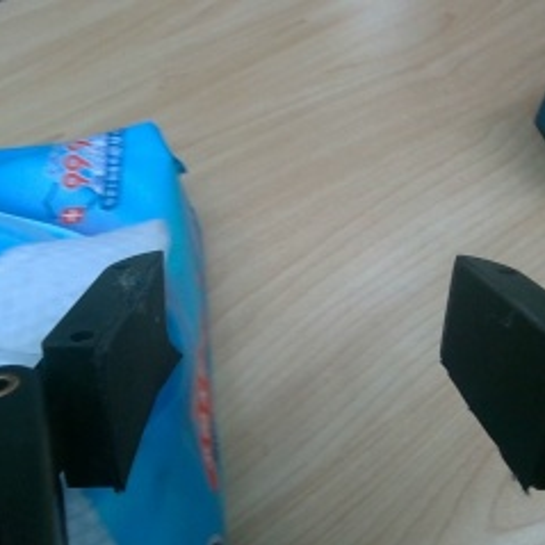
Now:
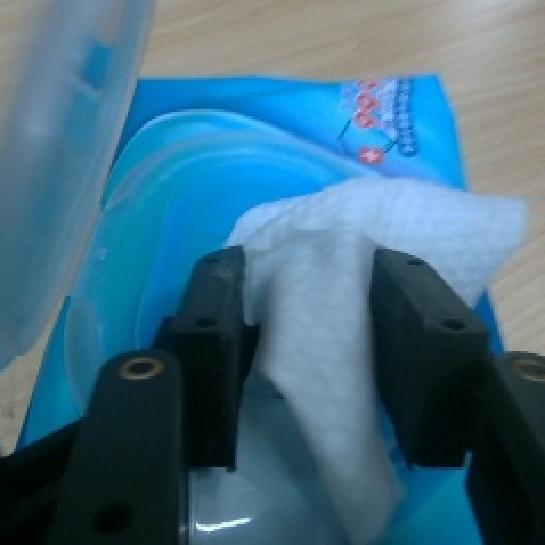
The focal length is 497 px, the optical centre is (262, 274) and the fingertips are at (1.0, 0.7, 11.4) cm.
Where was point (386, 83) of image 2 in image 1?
[96, 139]
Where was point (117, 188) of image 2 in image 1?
out of view
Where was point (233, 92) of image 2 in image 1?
out of view
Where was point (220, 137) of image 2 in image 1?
out of view
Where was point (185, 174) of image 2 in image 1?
out of view
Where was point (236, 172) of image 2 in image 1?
out of view
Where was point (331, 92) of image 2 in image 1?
[40, 158]
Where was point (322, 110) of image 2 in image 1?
[29, 178]
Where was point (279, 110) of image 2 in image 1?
out of view
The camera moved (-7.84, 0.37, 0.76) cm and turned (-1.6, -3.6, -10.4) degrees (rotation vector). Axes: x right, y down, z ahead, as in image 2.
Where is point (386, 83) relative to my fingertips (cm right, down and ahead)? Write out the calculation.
Match in image 1: (96, 139)
Lens distortion: small
Without the rotation = (96, 139) rotated by (1.6, 3.6, 10.4) degrees = (156, 102)
Parallax in x = 156 − 386 = -230 px
Pixels from centre = 156 − 262 = -106 px
Depth = (focal length × move right − pixels from centre × move ahead) / parallax = (497 × (-7.84) − (-106) × 0.76) / (-230) = (-3896.48 − (-80.56)) / (-230) = -3815.92 / (-230) = 16.6 cm
Right of the camera = (x − centre x) × depth / focal length = (386 − 262) × 16.6 / 497 = 4.1 cm
Down from the camera = (y − centre y) × depth / focal length = (83 − 274) × 16.6 / 497 = -6.4 cm
Offset = (right, down, depth) − fingertips = (4.1, -6.4, 16.6) − (1.0, 0.7, 11.4) = (3.1, -7.1, 5.2) cm
Between the fingers? no
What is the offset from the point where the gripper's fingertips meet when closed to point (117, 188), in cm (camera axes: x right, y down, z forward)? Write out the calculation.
Match in image 1: out of view, so can't triangulate
Depth ≈ 12.9 cm
Right of the camera = (x − centre x) × depth / focal length = (117 − 262) × 12.9 / 497 = -3.8 cm
Down from the camera = (y − centre y) × depth / focal length = (188 − 274) × 12.9 / 497 = -2.2 cm
Offset = (right, down, depth) − fingertips = (-3.8, -2.2, 12.9) − (1.0, 0.7, 11.4) = (-4.8, -2.9, 1.5) cm
Between the fingers? no
